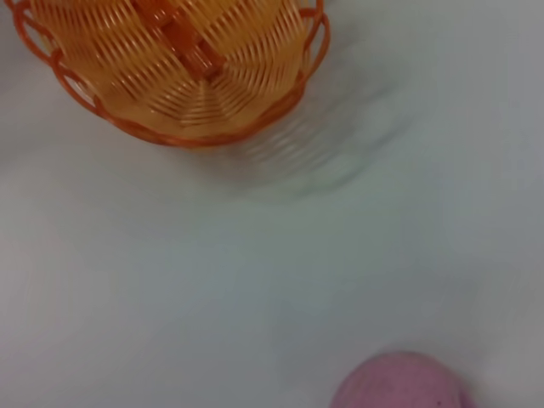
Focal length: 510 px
Q1. Estimate the distance between the camera and the spot at pixel (473,298). Use meters. Roughly is fine. Leave out the unit.
A1. 0.23

Q2. Give the depth of the spot at pixel (286,103) relative to the camera. Use meters. Roughly is fine. Leave out the unit.
A2. 0.22

Q3. how far away is the spot at pixel (81,216) from the camera in this shot
Use meters. Roughly is fine. Leave out the unit.
A3. 0.25

Q4. Compute the depth of the spot at pixel (390,319) in camera coordinates. Use meters. Roughly is fine. Leave out the unit.
A4. 0.22

Q5. Please report the distance between the lens and the spot at pixel (100,195). Use meters. Roughly is fine. Leave out the unit.
A5. 0.25

